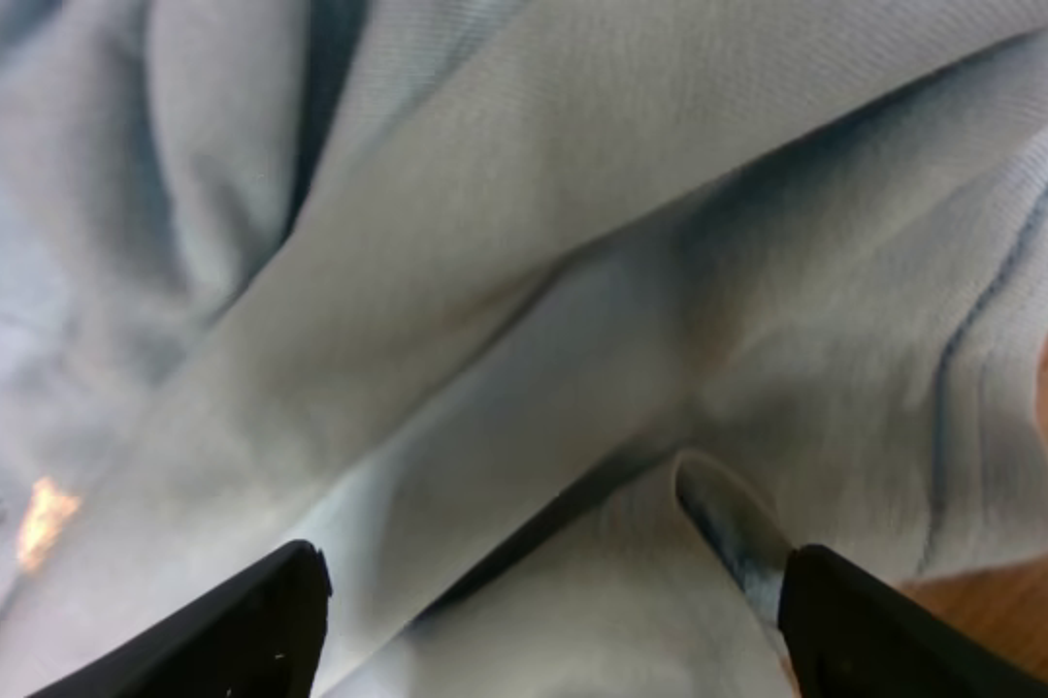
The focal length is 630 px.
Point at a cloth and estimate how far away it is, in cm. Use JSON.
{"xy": [773, 214], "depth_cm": 10.2}
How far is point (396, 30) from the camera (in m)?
0.095
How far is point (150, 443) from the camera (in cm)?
11.6
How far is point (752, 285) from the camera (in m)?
0.107
